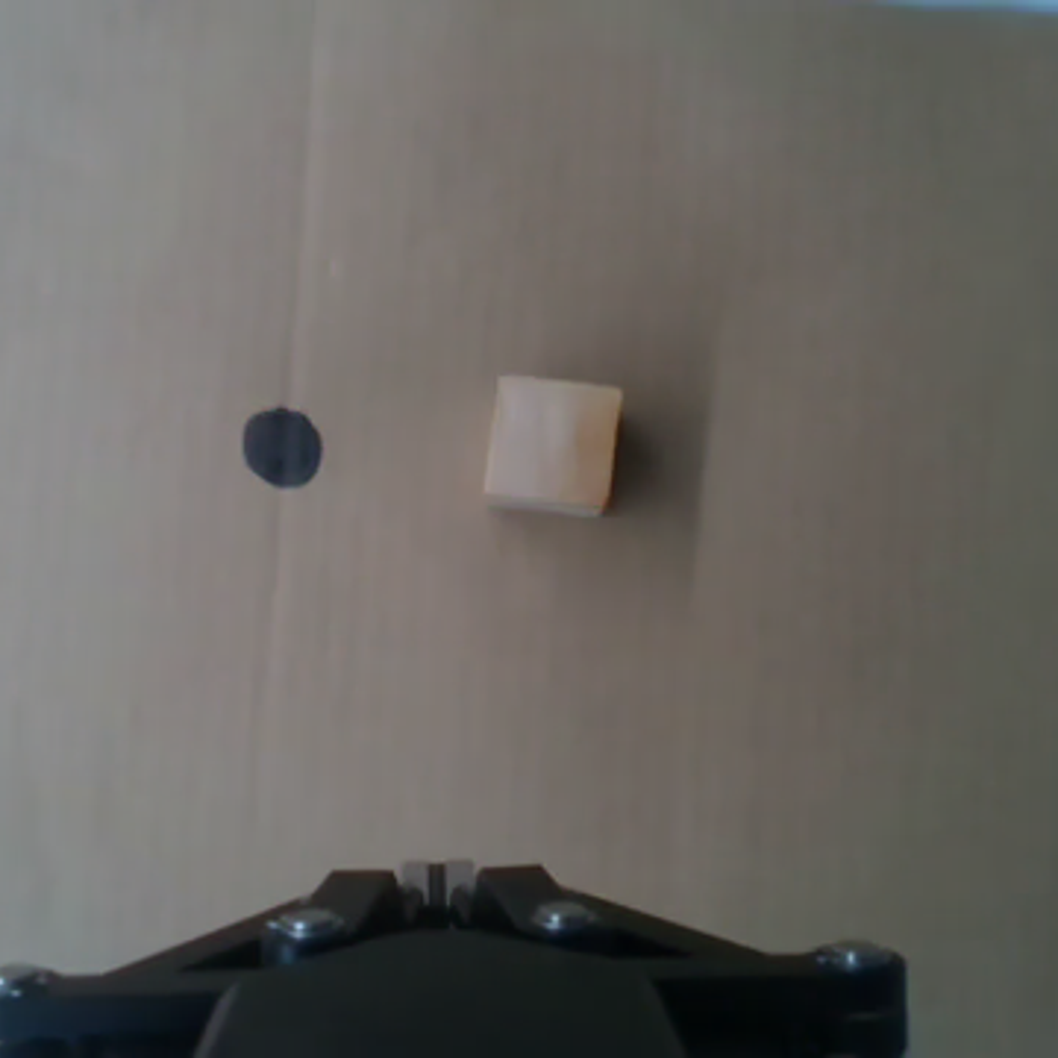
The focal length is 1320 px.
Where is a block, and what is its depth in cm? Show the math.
Position in the image: (551, 448)
Edges: (545, 509), (561, 380)
Size in pixels = √((561 − 545)² + (509 − 380)²) = 130 px
Real size ≈ 3.1 cm
Depth = focal length × real size ÷ size in pixels = 1320 × 3.1 ÷ 130 = 31.5 cm
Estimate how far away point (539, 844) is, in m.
0.338
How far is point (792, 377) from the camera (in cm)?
34.9
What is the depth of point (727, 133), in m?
0.355
